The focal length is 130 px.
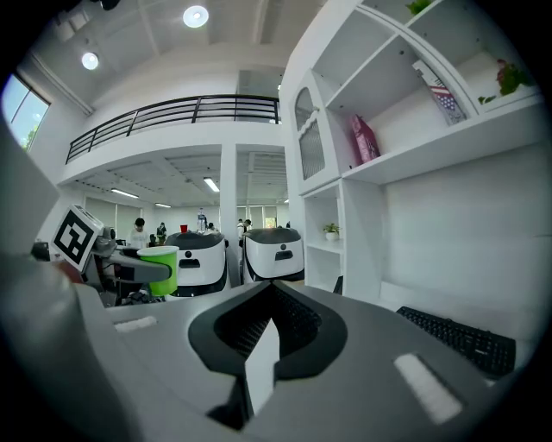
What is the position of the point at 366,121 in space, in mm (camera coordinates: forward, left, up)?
(445, -421, 450)

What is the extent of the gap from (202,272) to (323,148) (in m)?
1.081

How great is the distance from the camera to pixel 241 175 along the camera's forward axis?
299.6 centimetres

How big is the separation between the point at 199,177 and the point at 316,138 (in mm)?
3154

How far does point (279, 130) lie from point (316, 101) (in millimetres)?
1634

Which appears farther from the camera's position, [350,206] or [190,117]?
[190,117]

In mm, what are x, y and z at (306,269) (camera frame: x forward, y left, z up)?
(639, -160, -263)

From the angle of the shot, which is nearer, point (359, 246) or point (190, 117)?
point (359, 246)

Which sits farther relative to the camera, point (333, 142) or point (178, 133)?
point (178, 133)

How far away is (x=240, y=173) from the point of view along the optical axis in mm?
2908

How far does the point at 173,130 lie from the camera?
1.473 meters

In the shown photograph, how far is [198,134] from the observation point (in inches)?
61.47

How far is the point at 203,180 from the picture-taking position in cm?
306.1

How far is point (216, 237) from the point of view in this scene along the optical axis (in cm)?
102.8

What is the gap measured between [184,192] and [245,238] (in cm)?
370.4

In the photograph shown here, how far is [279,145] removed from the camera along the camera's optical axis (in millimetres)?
1818

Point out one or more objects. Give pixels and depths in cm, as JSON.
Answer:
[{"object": "cup", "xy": [167, 287], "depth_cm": 16.4}]

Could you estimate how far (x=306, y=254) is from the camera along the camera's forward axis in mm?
637
